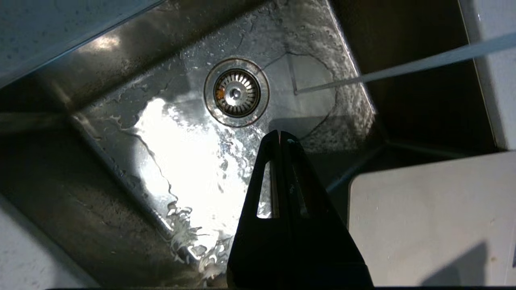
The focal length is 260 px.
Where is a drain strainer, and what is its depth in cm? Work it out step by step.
Location: (235, 85)
Edge pixels: (236, 59), (236, 126)
Span in the image = 126 - 59 = 67 px
True span ≈ 11.7 cm
Depth = focal length * true span / span in the image = 260 * 11.7 / 67 = 45.4 cm
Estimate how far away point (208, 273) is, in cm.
47.5
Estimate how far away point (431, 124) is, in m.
0.464
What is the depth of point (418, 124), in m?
0.486
